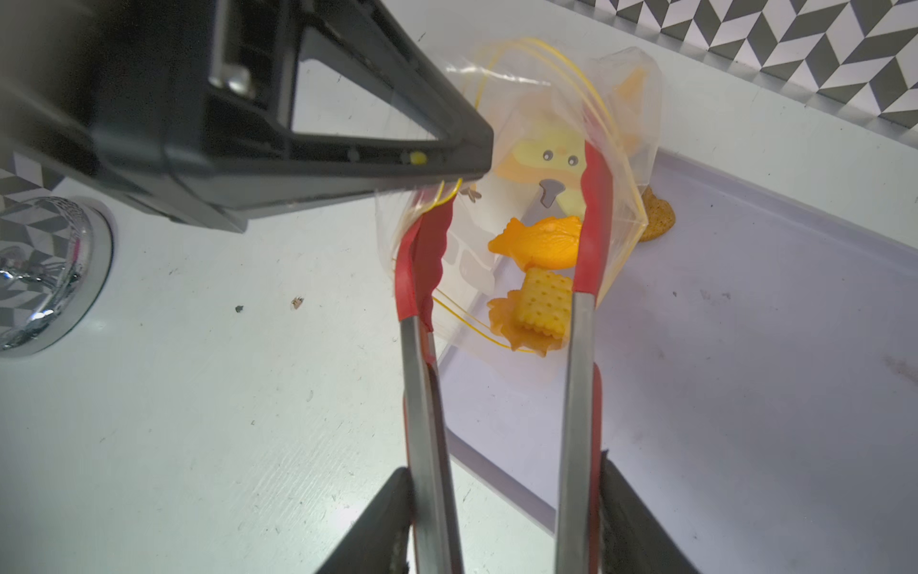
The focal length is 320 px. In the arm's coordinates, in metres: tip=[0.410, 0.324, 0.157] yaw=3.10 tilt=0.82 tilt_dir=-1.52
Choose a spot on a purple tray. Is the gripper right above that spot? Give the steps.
Purple tray: at (746, 347)
Where the gripper would land: (499, 447)
Error right in the image ≈ 0.175 m
Error up in the image ≈ 0.065 m
Image right, in the arm's axes = (cos(yaw), sin(yaw)) = (cos(3.10), sin(3.10)) = (-0.999, 0.042)
Image up, in the arm's axes = (-sin(yaw), cos(yaw)) = (-0.042, -0.999)
Move = error right × image right + error up × image up = 0.175 × (-0.999, 0.042) + 0.065 × (-0.042, -0.999) = (-0.178, -0.058) m
Target = tip + move = (0.410, 0.324) + (-0.178, -0.058) = (0.232, 0.266) m
Length of the move = √((-0.178)² + (-0.058)²) = 0.187 m
Lined up (within 0.02 m)? 0.187 ≥ 0.02, so no
